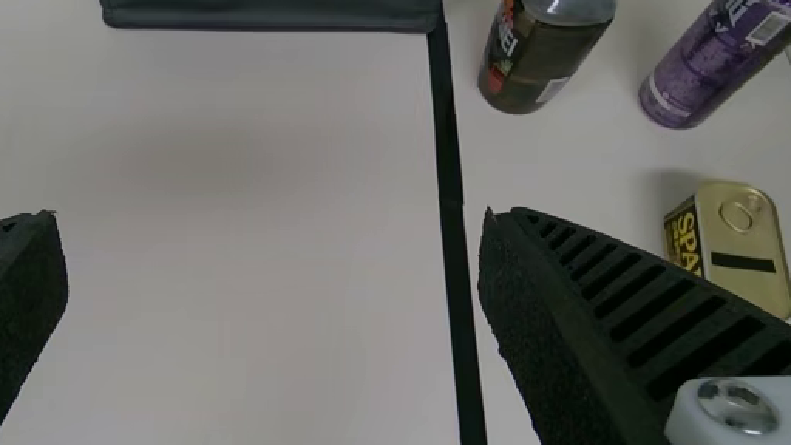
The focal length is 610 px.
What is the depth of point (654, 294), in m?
0.082
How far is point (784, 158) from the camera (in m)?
0.503
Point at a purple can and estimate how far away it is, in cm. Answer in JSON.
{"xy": [756, 17], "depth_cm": 39.1}
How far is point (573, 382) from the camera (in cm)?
7.7
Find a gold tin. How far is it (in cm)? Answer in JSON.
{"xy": [722, 234], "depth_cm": 41.5}
